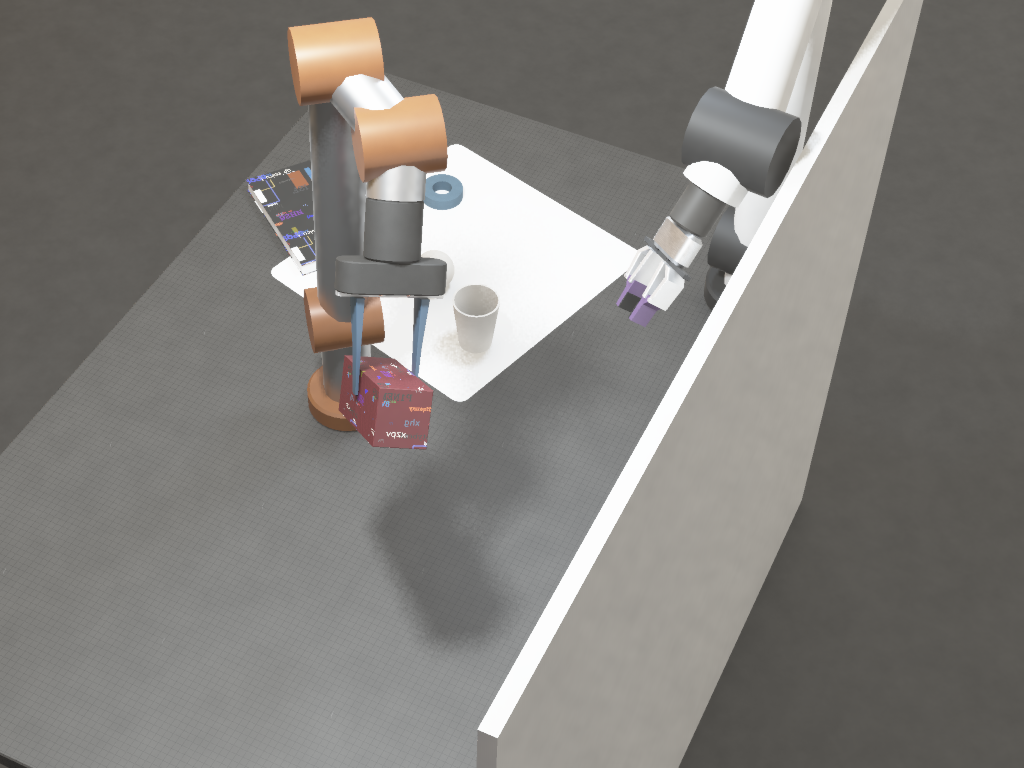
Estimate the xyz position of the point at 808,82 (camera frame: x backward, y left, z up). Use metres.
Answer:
(-2.384, -0.407, 0.414)

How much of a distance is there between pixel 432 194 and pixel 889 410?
3.964ft

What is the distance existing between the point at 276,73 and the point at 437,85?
0.396 metres

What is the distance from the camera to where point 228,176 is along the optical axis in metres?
3.989

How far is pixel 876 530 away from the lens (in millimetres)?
3346

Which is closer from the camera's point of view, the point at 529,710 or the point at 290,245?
the point at 529,710

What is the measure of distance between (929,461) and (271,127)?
67.75 inches

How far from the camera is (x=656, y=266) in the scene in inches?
86.76

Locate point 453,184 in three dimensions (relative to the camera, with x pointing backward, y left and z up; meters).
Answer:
(-2.862, 0.096, 0.329)

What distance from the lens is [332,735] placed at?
217.6 centimetres

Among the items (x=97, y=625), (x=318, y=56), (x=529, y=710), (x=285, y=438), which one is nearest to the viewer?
(x=529, y=710)

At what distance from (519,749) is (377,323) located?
2.844 feet

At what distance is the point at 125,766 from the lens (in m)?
2.138

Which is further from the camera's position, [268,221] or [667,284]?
[268,221]

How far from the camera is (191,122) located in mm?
4116

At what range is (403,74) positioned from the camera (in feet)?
13.992

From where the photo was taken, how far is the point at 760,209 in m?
2.545
